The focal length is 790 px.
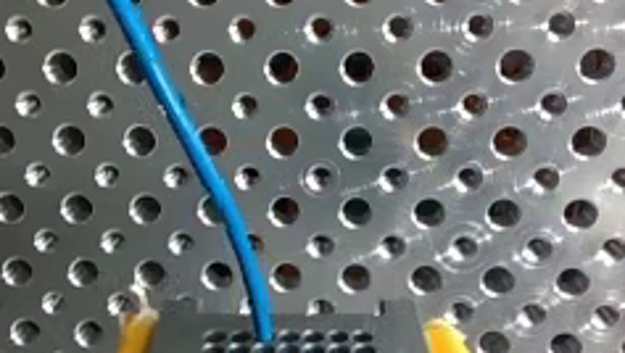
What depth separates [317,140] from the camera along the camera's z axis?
218mm

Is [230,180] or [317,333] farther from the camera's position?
[230,180]

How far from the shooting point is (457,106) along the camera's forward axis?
0.215 metres

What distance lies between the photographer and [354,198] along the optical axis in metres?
0.228

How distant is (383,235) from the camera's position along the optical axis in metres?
0.225

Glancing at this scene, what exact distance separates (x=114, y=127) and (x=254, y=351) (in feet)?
0.405

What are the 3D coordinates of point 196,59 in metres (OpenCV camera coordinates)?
(-0.031, -0.031, 0.214)

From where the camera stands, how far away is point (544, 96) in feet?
0.700

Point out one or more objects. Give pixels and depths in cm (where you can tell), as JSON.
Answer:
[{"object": "connector", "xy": [288, 349], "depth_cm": 11.4}, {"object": "blue cable", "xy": [178, 117]}]

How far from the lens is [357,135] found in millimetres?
224

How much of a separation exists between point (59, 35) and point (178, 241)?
6.6 centimetres

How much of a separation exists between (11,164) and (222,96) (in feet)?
0.211

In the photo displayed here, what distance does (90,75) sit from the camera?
0.216 metres

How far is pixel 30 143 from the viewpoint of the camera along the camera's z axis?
0.222m

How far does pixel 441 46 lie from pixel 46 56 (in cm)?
10.6

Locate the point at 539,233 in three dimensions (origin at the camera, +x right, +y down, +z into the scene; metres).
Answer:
(0.063, 0.016, 0.223)

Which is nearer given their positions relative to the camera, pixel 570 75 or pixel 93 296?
pixel 570 75
